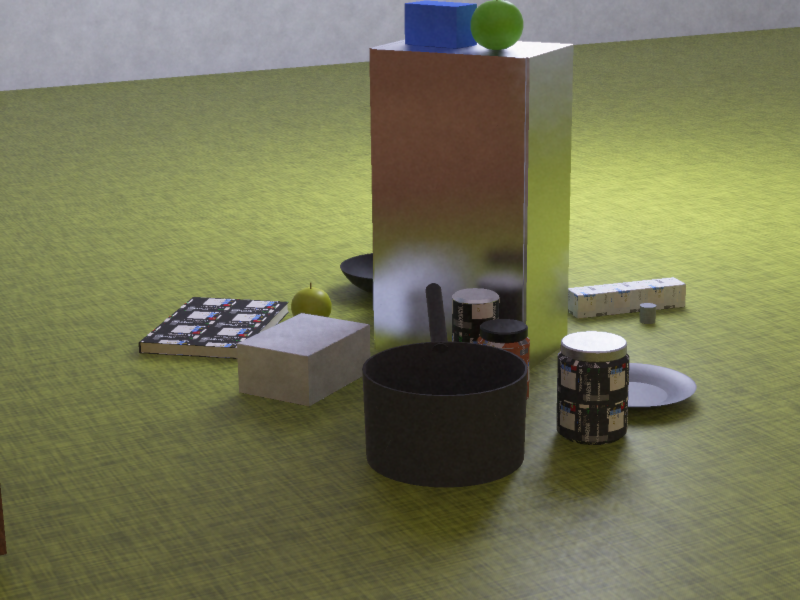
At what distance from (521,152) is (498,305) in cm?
21.4

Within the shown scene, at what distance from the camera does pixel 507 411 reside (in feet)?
5.809

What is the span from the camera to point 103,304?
2498mm

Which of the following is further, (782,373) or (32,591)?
(782,373)

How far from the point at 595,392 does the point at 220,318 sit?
2.372ft

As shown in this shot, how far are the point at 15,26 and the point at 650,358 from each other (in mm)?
3115

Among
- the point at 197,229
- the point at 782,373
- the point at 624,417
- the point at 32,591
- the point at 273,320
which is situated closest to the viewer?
the point at 32,591

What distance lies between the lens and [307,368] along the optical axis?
2.013 m

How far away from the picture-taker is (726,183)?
3335mm

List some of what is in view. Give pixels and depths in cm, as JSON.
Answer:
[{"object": "box", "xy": [303, 359], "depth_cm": 201.3}]

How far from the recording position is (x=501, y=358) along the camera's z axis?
1.891 metres

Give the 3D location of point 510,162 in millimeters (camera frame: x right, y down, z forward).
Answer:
(151, -188, 2069)

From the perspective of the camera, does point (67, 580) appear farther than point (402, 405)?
No

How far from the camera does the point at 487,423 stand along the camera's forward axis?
69.11 inches

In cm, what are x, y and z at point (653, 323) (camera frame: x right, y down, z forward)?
(39.7, 3.7, 236.4)

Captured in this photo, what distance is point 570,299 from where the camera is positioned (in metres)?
2.412

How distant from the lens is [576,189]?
10.808ft

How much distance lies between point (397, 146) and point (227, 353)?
1.300 feet
